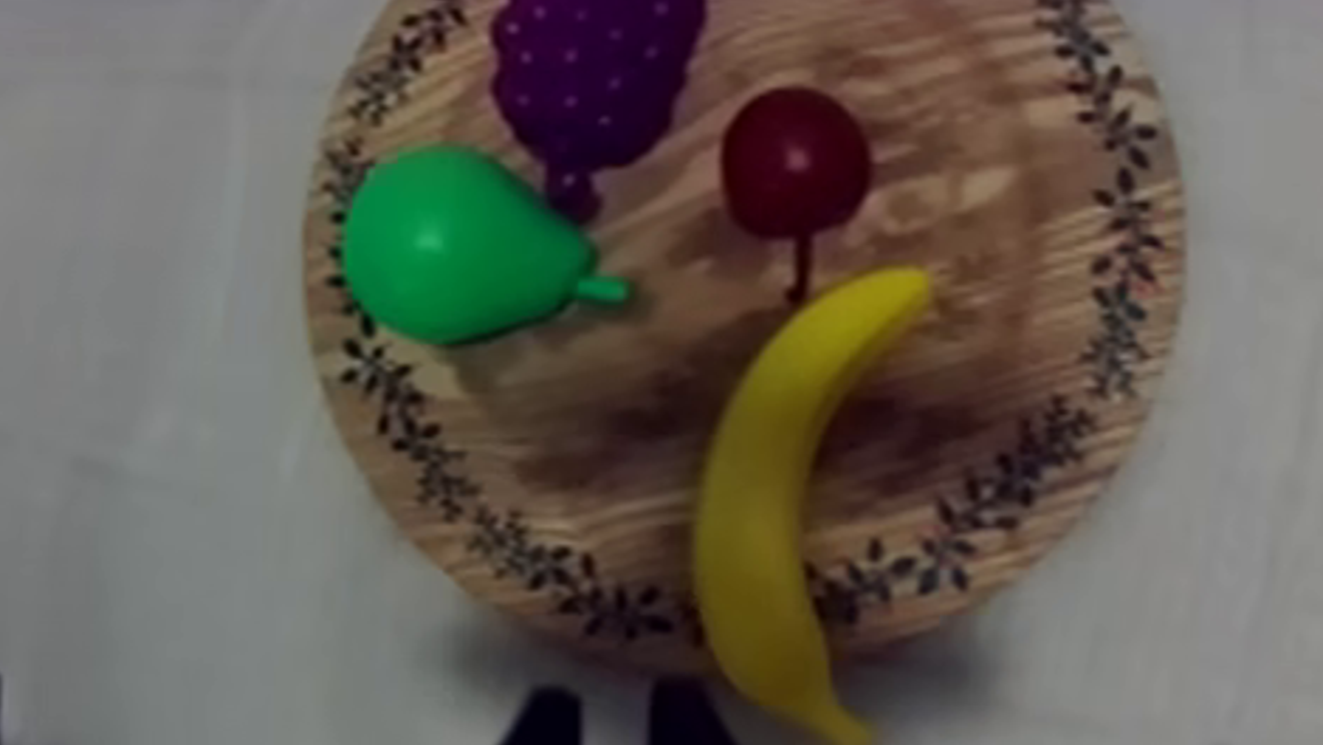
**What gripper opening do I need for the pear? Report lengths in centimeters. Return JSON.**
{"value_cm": 7.0}

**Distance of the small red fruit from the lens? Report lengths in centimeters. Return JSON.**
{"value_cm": 31.2}

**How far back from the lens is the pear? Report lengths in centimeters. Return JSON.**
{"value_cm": 32.2}

